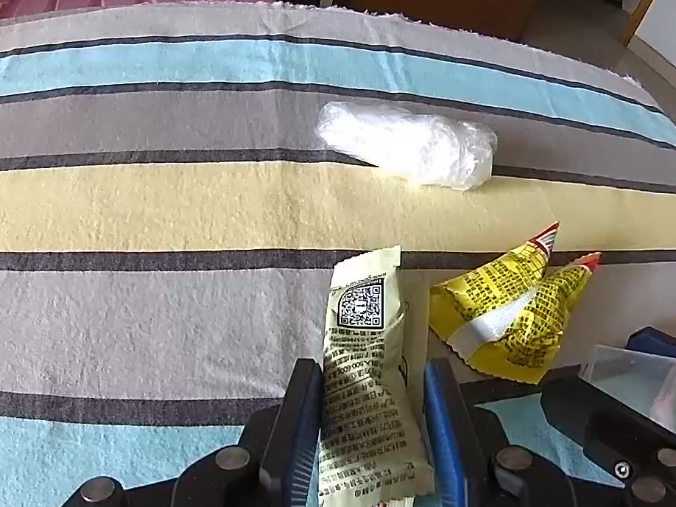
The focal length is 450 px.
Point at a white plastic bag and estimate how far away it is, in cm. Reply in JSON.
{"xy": [427, 149], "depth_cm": 17.7}
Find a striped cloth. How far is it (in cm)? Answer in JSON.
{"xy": [71, 261], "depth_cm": 13.0}
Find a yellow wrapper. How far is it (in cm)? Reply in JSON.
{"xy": [501, 315], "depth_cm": 14.3}
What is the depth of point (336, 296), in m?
0.134
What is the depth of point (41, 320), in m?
0.116
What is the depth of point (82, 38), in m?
0.205
